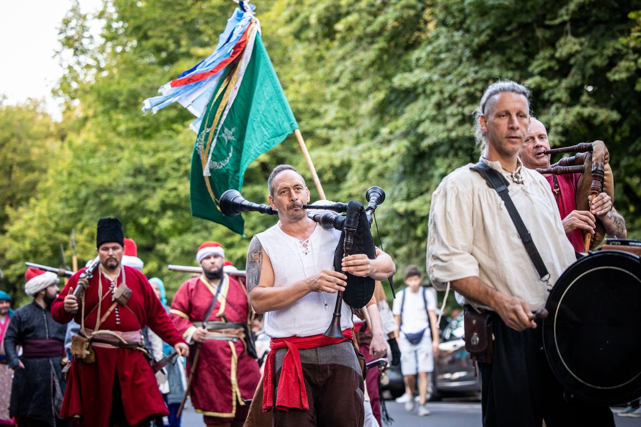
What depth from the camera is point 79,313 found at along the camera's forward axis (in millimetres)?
7441

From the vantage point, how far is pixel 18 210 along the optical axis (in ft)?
120

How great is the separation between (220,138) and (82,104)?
65.1ft

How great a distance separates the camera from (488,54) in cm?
1538

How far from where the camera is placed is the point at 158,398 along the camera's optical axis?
7305 mm

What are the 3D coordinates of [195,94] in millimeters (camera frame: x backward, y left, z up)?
(-8586, 1345, 1281)

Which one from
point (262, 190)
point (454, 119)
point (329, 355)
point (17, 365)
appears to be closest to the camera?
point (329, 355)

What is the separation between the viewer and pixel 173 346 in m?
7.75

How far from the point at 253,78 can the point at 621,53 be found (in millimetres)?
7886

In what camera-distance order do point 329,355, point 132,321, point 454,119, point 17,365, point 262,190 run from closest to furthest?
point 329,355 → point 132,321 → point 17,365 → point 454,119 → point 262,190

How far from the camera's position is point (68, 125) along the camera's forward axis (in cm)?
4081

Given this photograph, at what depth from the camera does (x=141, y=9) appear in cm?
2367

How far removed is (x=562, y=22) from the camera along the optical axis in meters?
14.8

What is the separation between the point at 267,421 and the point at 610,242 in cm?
257

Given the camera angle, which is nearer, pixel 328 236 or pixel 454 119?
pixel 328 236

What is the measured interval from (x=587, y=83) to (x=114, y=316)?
10.0 m

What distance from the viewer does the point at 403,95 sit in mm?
17609

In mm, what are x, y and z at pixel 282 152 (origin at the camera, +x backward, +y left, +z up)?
(-22297, 1069, 1712)

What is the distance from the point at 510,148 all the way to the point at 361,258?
1.13 metres

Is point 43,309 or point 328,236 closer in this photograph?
point 328,236

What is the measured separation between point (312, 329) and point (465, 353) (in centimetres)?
996

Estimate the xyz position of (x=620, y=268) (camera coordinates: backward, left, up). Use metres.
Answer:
(-3.70, -1.40, -0.26)

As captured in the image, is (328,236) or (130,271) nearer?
(328,236)
